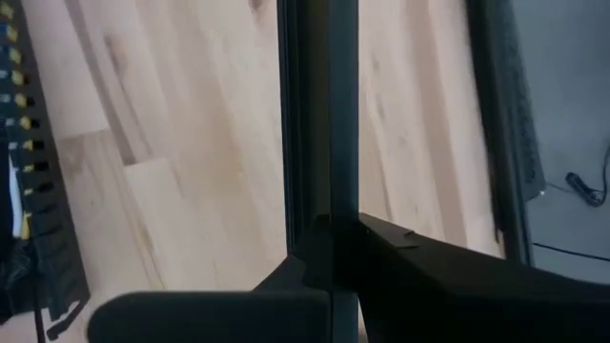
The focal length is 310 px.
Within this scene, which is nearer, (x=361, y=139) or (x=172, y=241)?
(x=172, y=241)

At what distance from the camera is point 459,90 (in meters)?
0.328

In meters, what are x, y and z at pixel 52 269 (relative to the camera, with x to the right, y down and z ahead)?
(-0.178, 0.067, 0.215)

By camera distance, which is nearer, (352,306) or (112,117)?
(352,306)

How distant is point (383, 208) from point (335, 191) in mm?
237

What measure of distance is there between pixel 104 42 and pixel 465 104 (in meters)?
0.339

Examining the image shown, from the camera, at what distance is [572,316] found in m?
0.037

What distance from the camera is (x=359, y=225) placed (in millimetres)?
90

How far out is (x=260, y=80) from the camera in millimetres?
264

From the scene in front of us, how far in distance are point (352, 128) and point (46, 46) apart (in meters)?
0.249

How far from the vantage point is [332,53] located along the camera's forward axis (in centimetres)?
8.2

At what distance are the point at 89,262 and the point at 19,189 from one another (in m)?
0.072

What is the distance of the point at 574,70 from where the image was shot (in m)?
1.548

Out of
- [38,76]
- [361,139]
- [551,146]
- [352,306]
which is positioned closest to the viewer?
[352,306]

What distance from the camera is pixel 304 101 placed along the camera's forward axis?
12.2 cm

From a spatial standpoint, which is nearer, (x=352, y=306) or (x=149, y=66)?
(x=352, y=306)

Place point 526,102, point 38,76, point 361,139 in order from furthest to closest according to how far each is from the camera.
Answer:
point 526,102, point 361,139, point 38,76

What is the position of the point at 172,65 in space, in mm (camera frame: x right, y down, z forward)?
(-105, -86, 242)

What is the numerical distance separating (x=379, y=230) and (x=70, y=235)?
0.813ft

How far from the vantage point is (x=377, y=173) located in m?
0.308

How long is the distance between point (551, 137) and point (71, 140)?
1.940 metres

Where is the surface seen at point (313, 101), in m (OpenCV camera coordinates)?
(0.002, -0.028, 0.118)

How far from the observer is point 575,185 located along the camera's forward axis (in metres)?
1.618
